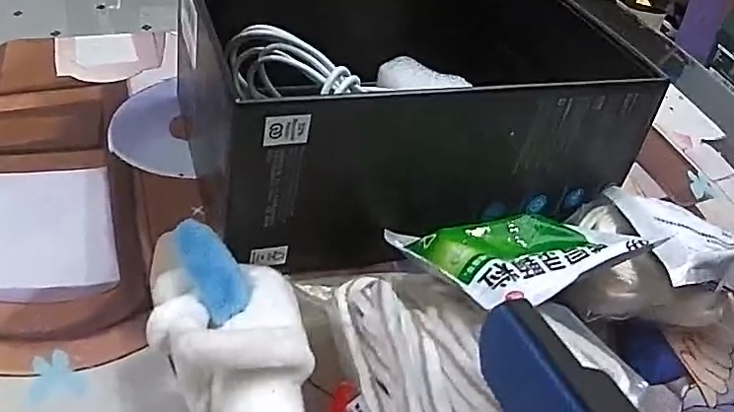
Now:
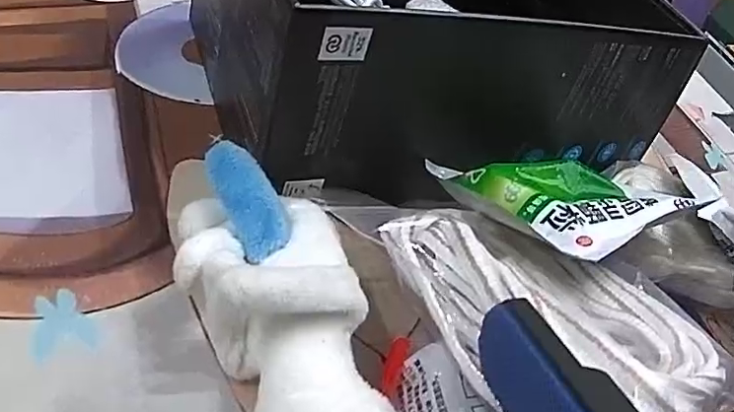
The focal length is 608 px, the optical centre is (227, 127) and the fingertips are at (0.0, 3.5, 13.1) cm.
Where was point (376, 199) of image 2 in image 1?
[336, 263]
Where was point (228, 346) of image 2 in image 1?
[196, 397]
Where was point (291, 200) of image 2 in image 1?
[252, 268]
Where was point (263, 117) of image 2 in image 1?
[223, 196]
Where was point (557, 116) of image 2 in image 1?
[513, 173]
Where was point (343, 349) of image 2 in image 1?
[292, 397]
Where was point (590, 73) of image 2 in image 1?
[540, 131]
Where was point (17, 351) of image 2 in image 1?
[16, 401]
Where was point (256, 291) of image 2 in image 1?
[207, 351]
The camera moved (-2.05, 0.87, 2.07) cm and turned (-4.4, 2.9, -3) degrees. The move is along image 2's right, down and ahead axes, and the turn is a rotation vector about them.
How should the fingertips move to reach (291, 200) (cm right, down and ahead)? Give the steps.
Match in image 1: (252, 268)
Lens distortion: small
Without the rotation = (252, 268) rotated by (4.4, -2.9, 3) degrees = (215, 220)
Shift in x = 215 - 291 = -76 px
Pixels from centre = 215 - 227 = -12 px
Depth = (focal length * move right - pixels from centre * move ahead) / shift = (608 * (-2.05) - (-12) * 2.07) / (-76) = (-1246.4 - (-24.84)) / (-76) = -1221.56 / (-76) = 16.1 cm
Right of the camera = (x - centre x) * depth / focal length = (291 - 227) * 16.1 / 608 = 1.7 cm
Down from the camera = (y - centre y) * depth / focal length = (200 - 127) * 16.1 / 608 = 1.9 cm
From the fingertips = (right, down, depth) - fingertips = (1.7, 1.9, 16.1) - (0.0, 3.5, 13.1) = (1.7, -1.6, 3.0) cm
Is that point where the fingertips would close? no
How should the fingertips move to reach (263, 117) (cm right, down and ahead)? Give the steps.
Match in image 1: (223, 196)
Lens distortion: small
Without the rotation = (223, 196) rotated by (4.4, -2.9, 3) degrees = (190, 148)
Shift in x = 190 - 263 = -73 px
Pixels from centre = 190 - 227 = -37 px
Depth = (focal length * move right - pixels from centre * move ahead) / shift = (608 * (-2.05) - (-37) * 2.07) / (-73) = (-1246.4 - (-76.59)) / (-73) = -1169.81 / (-73) = 16.0 cm
Right of the camera = (x - centre x) * depth / focal length = (263 - 227) * 16.0 / 608 = 0.9 cm
Down from the camera = (y - centre y) * depth / focal length = (117 - 127) * 16.0 / 608 = -0.3 cm
From the fingertips = (right, down, depth) - fingertips = (0.9, -0.3, 16.0) - (0.0, 3.5, 13.1) = (0.9, -3.8, 2.9) cm
Is that point where the fingertips would close? no
